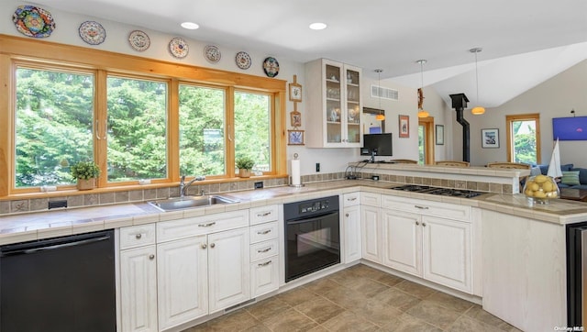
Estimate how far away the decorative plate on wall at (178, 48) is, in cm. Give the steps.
Endpoints: (178, 37), (178, 59)
Actual size ≈ 20.4 cm
Apparent size = 59 − 37 = 22 px
Focal length ≈ 310 px
Depth = focal length × actual size ÷ apparent size = 310 × 20.4 ÷ 22 = 287.5 cm
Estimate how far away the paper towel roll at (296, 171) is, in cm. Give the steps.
Endpoints: (295, 159), (296, 186)
Actual size ≈ 30.7 cm
Apparent size = √((296 − 295)² + (186 − 159)²) = 27 px
Depth = focal length × actual size ÷ apparent size = 310 × 30.7 ÷ 27 = 352.5 cm
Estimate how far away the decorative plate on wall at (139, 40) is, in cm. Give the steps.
Endpoints: (128, 40), (150, 40)
Actual size ≈ 19.3 cm
Apparent size = 150 − 128 = 22 px
Depth = focal length × actual size ÷ apparent size = 310 × 19.3 ÷ 22 = 272.0 cm
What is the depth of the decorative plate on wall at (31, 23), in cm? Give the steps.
Endpoints: (12, 21), (54, 21)
Actual size ≈ 30.3 cm
Apparent size = 54 − 12 = 42 px
Depth = focal length × actual size ÷ apparent size = 310 × 30.3 ÷ 42 = 223.6 cm
